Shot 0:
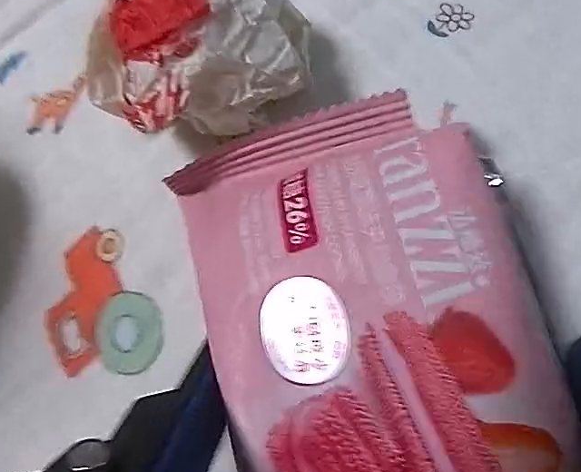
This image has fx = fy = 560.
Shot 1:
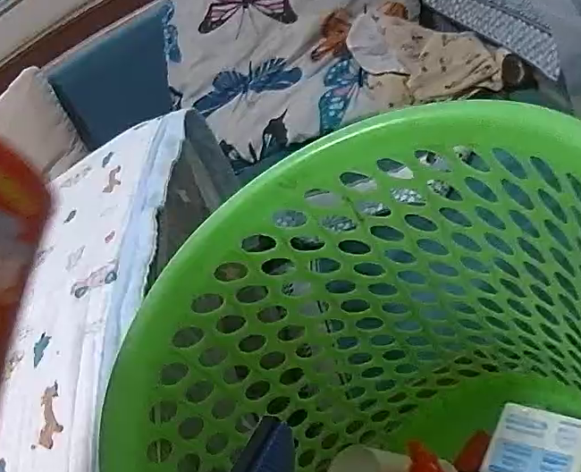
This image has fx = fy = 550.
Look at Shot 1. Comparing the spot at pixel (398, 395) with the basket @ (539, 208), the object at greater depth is the spot at pixel (398, 395).
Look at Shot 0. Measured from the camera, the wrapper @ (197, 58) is 0.12 m away.
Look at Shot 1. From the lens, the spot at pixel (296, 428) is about 0.34 m away.
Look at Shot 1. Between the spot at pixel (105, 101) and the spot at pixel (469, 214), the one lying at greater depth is the spot at pixel (105, 101).
